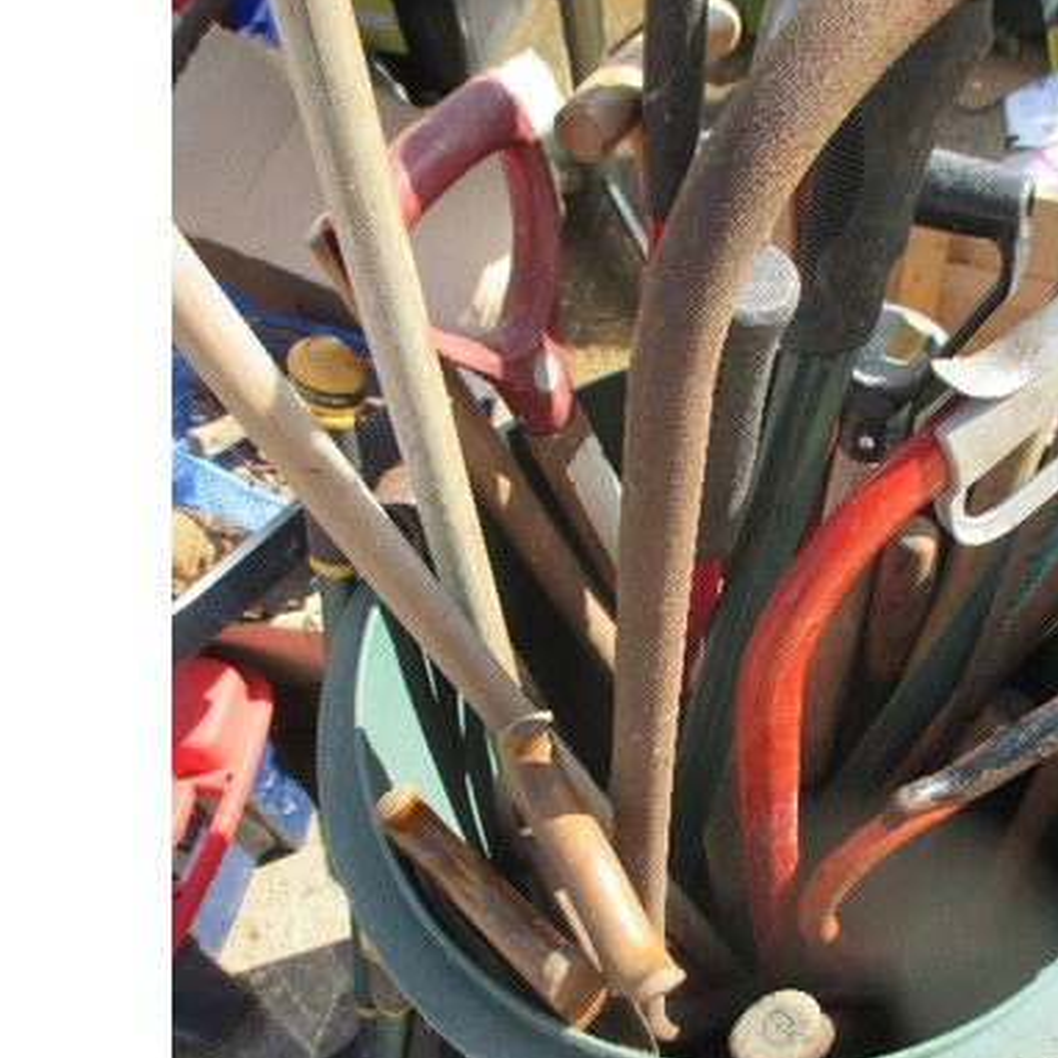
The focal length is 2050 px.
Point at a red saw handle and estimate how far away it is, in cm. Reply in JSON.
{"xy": [790, 668], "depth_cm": 97.6}
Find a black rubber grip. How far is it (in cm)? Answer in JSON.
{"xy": [879, 181], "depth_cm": 92.4}
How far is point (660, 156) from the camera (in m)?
0.97
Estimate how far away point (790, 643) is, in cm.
96.5
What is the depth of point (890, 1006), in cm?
117.2
